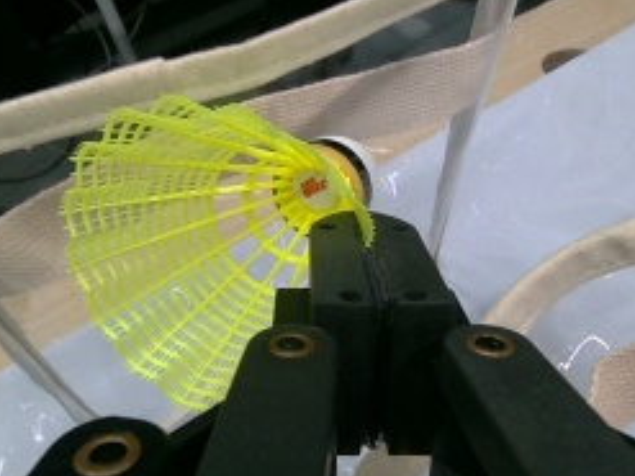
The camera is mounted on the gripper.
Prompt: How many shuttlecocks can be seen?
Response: Just one

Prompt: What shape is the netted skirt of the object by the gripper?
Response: A flared cone

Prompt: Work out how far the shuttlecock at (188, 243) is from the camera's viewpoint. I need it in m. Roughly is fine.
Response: 0.16

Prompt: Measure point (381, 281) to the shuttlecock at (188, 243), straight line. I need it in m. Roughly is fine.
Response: 0.08

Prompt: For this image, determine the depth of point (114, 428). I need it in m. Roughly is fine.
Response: 0.06

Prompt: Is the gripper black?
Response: Yes, the gripper is black.

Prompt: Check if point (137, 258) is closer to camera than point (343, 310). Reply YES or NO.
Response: NO

